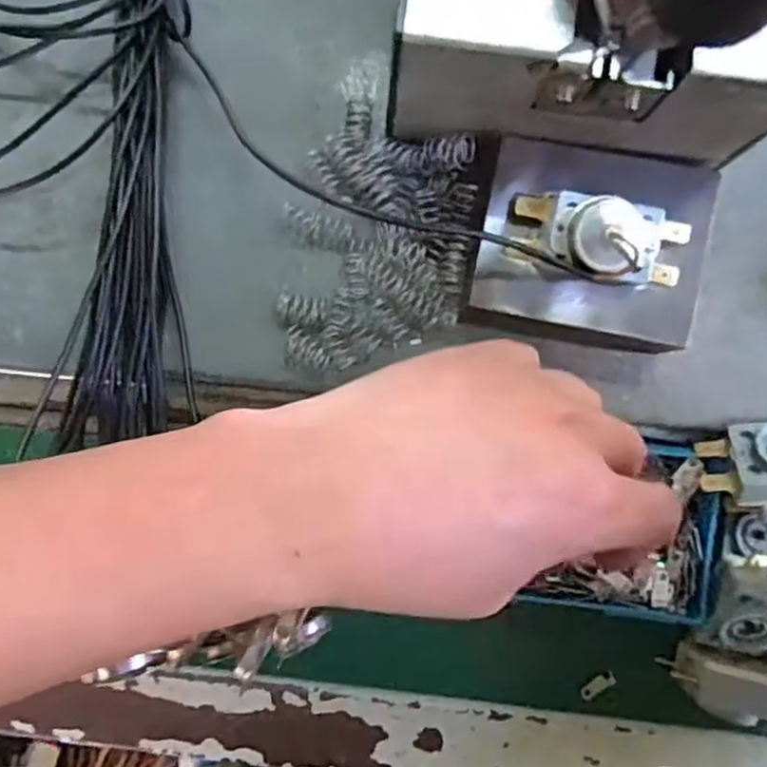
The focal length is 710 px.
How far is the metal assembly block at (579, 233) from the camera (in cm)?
27.0
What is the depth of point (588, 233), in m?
0.239
